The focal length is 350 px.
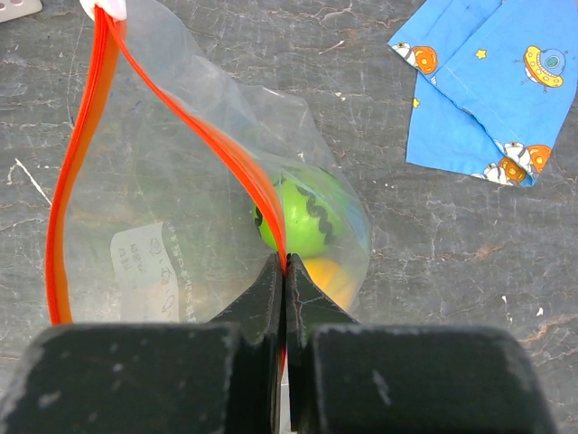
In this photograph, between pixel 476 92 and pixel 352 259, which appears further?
pixel 476 92

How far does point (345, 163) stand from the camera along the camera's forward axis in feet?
1.227

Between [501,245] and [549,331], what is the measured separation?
11.1 centimetres

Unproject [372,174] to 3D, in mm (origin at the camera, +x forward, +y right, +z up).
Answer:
(378, 90, 46)

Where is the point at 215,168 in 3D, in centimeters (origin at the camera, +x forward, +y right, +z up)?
(35.2, -7.3, 4.9)

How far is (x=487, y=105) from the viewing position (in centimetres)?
39.7

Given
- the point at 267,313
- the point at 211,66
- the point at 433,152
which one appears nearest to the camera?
the point at 267,313

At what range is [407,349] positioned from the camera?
0.033 m

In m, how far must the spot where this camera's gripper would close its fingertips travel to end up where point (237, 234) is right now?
0.207

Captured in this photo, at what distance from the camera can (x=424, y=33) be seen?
398mm

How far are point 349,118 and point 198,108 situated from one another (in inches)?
6.23

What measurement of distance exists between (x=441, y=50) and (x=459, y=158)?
0.126m

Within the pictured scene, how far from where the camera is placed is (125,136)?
1.121 feet

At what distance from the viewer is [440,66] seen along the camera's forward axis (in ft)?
1.302

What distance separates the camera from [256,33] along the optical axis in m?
0.371

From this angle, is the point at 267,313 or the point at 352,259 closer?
the point at 267,313

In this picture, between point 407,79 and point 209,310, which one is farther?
point 407,79

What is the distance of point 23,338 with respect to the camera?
1.027ft

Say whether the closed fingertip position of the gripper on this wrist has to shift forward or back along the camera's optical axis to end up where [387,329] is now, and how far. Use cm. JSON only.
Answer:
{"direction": "back", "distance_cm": 11.5}

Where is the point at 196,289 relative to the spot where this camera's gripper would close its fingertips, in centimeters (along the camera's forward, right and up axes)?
(19.0, -8.7, -5.2)

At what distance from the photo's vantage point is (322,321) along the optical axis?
0.080 m

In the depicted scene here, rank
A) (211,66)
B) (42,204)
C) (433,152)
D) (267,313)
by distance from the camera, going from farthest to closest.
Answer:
(433,152), (211,66), (42,204), (267,313)

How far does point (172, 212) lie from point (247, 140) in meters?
0.101

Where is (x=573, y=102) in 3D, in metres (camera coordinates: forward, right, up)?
(0.425, 0.347, 0.141)

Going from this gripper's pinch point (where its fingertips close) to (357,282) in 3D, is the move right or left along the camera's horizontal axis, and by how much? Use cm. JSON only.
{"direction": "right", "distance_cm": 7.2}

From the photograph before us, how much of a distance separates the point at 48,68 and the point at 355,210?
33.1 cm

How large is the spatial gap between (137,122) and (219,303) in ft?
0.638
